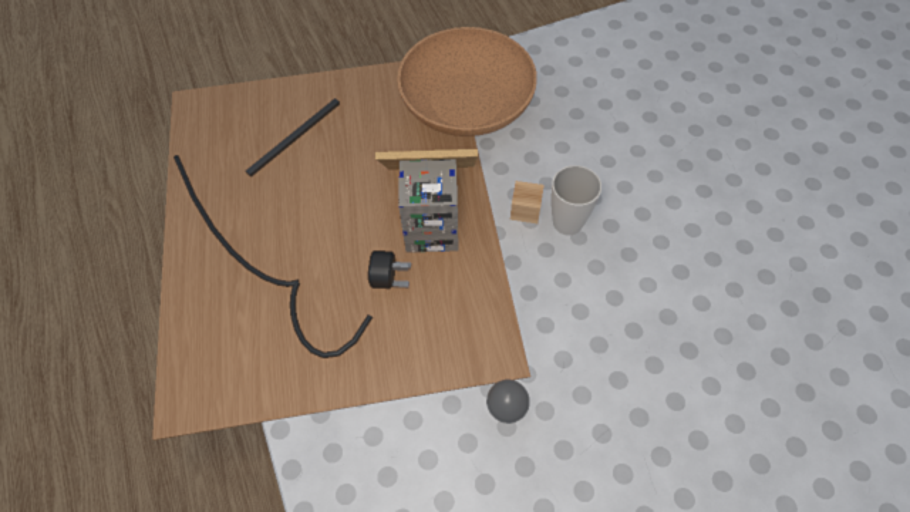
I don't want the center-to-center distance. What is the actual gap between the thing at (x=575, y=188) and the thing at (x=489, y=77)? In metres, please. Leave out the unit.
0.103
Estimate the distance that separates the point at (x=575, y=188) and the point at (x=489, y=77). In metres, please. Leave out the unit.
0.212
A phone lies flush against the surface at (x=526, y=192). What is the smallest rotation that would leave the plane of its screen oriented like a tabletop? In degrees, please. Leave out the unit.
0
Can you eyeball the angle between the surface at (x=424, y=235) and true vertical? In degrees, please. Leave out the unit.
0
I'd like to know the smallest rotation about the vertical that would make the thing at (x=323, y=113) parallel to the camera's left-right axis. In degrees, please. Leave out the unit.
50
